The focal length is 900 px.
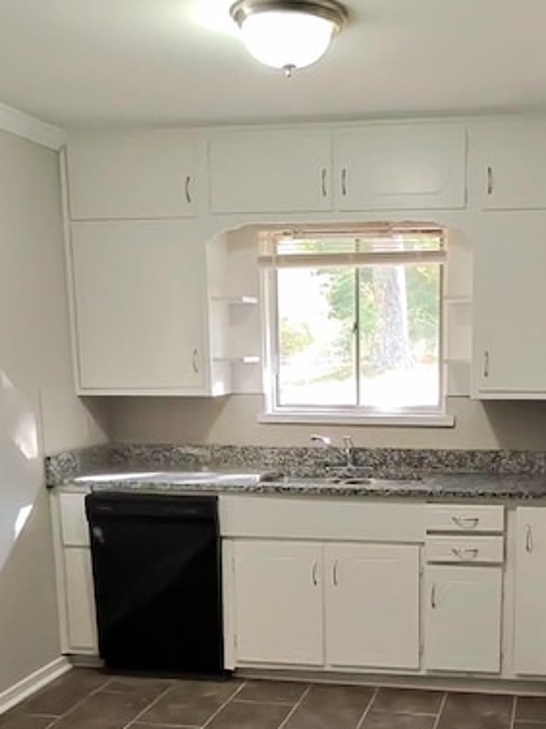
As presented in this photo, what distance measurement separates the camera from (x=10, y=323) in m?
3.98

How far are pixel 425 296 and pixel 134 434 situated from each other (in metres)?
1.64

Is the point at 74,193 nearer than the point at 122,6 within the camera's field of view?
No

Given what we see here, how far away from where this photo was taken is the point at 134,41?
122 inches

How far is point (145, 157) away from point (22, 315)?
91 centimetres

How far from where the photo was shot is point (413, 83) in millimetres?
3481

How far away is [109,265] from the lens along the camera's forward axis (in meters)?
4.40

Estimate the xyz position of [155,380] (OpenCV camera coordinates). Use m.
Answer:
(-0.54, 0.10, 4.37)

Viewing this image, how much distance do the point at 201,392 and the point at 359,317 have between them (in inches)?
33.5

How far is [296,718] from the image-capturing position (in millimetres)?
3508

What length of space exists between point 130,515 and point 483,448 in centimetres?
167

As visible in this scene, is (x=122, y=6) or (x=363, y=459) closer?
(x=122, y=6)

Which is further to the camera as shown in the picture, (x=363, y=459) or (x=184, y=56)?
(x=363, y=459)

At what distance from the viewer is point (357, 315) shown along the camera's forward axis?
4.47 m

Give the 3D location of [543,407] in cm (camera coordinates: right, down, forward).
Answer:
(127, 20, 412)

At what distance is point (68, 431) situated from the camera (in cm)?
438

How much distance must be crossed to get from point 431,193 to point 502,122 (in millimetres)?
404

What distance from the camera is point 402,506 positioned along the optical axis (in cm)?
375

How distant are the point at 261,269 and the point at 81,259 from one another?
0.84m

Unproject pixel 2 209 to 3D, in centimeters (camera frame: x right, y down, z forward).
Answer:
(-107, -59, 399)

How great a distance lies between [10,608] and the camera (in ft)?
12.6
